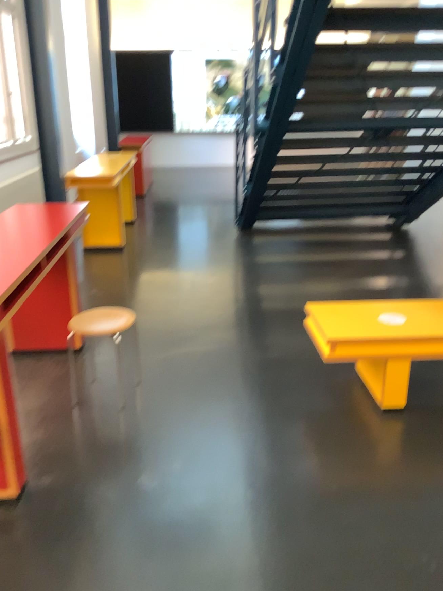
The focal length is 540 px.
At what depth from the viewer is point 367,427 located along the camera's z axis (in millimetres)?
2757

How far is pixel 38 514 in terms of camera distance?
2.19m

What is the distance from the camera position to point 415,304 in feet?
10.3

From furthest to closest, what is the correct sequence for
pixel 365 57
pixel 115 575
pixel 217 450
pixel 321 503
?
pixel 365 57
pixel 217 450
pixel 321 503
pixel 115 575

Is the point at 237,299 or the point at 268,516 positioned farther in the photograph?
the point at 237,299

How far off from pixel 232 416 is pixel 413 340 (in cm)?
101

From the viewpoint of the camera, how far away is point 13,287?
7.10 ft

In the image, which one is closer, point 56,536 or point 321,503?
point 56,536

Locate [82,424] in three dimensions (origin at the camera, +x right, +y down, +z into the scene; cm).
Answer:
(-72, 66, 279)

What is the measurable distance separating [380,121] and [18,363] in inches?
138

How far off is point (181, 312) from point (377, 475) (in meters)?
2.23

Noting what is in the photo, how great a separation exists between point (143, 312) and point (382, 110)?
2602 mm

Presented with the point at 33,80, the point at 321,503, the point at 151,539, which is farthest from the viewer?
the point at 33,80

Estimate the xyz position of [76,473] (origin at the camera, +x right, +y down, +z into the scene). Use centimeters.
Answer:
(-64, 79, 243)

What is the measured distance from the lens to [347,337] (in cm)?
273

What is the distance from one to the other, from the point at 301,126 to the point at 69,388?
3029 mm

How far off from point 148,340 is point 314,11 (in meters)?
2.32

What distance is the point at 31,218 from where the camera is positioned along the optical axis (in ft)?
10.5

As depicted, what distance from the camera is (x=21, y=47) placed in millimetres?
4094

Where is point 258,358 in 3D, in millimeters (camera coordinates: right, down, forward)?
(238, 409, 3521)

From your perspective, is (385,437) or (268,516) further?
(385,437)

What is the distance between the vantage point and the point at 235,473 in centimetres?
243

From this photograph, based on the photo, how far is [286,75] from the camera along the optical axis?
3.63m
